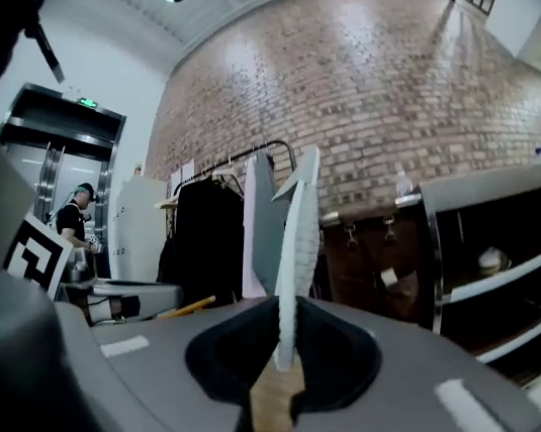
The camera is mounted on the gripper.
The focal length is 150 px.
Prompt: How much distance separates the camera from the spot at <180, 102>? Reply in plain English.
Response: The camera is separated from the spot at <180, 102> by 1.83 meters.

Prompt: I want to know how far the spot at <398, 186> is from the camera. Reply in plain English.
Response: The spot at <398, 186> lies at roughly 0.49 meters from the camera.

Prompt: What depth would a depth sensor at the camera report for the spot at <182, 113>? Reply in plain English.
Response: The spot at <182, 113> lies at roughly 1.73 meters from the camera.

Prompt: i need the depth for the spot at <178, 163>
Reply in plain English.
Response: The spot at <178, 163> is at a depth of 1.58 meters.

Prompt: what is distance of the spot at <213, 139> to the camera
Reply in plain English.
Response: The camera sees the spot at <213, 139> at a depth of 1.32 meters.

